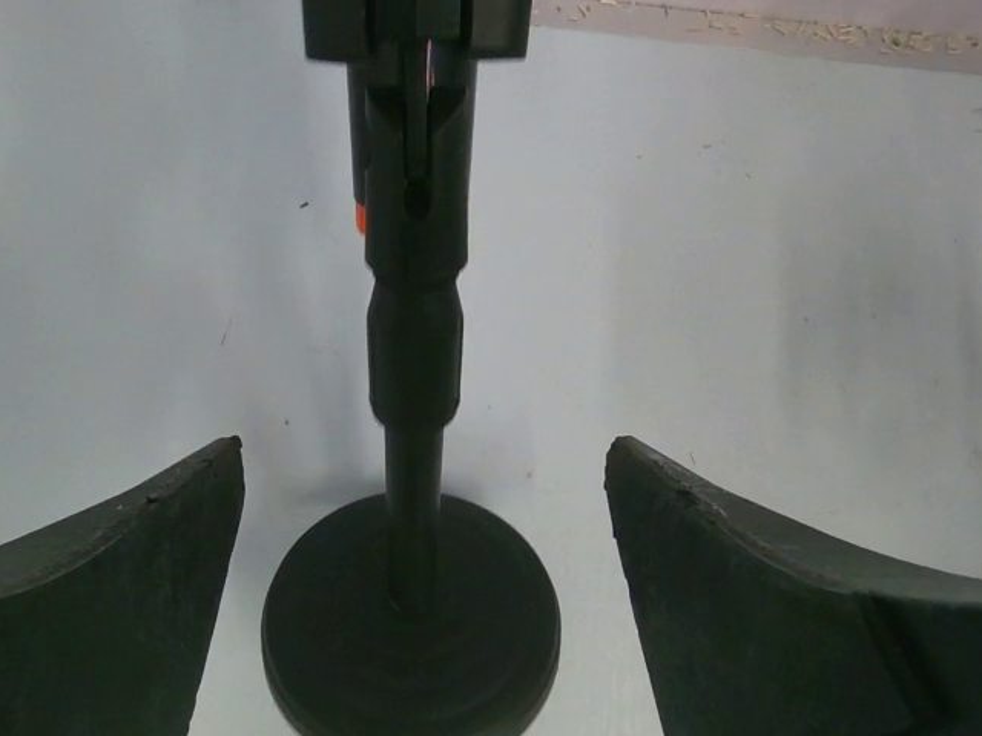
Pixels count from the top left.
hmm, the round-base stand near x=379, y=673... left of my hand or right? Left
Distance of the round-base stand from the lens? 21.9 cm
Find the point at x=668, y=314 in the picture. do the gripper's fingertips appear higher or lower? Lower
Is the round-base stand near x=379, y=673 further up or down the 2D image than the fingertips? Down
